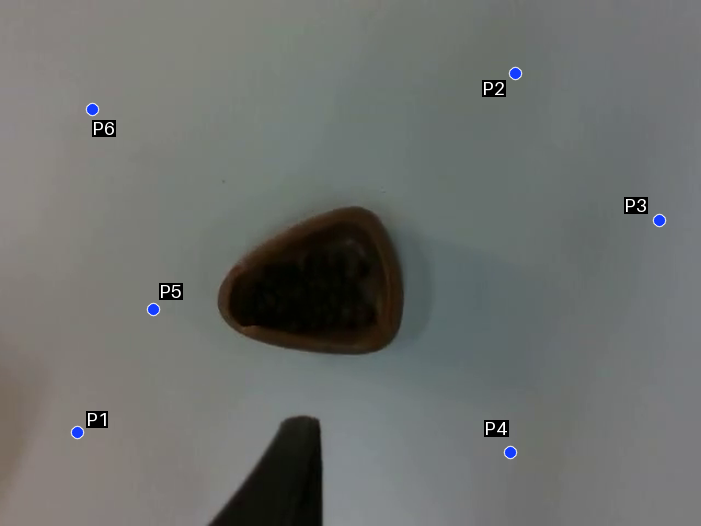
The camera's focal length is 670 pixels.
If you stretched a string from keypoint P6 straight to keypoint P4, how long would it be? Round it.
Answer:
0.29 m.
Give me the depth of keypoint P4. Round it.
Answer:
0.34 m.
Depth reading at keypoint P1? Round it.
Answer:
0.35 m.
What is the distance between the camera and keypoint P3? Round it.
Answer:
0.36 m.
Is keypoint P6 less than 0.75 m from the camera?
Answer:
Yes.
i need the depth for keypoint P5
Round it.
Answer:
0.36 m.
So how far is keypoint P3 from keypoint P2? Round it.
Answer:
0.11 m.
